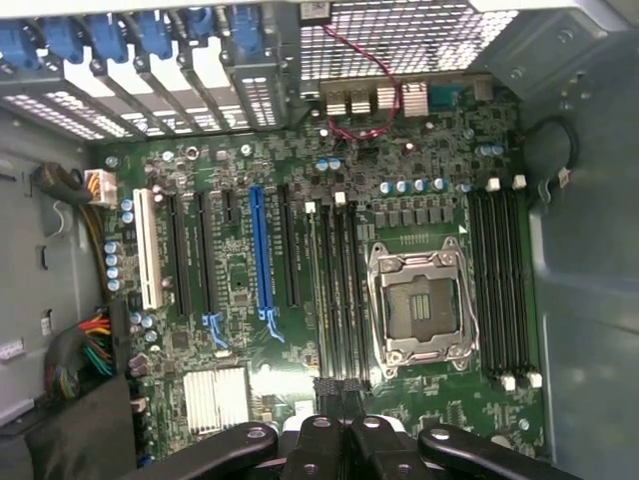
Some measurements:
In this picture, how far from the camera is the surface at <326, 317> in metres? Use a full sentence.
From the lens, the surface at <326, 317> is about 0.298 meters away.
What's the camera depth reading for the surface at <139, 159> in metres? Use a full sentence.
The range from the camera to the surface at <139, 159> is 0.294 meters.
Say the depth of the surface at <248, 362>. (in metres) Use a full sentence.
Measured from the camera, the surface at <248, 362> is 0.296 meters away.
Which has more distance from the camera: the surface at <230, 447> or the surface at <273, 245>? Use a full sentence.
Given the surface at <273, 245> and the surface at <230, 447>, the farther one from the lens is the surface at <273, 245>.
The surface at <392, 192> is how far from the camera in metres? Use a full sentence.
In camera coordinates, the surface at <392, 192> has a depth of 0.301 meters.
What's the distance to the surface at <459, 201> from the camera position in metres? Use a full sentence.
The range from the camera to the surface at <459, 201> is 0.303 meters.
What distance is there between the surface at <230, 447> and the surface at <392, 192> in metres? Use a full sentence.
From the surface at <230, 447> to the surface at <392, 192> it is 0.244 meters.
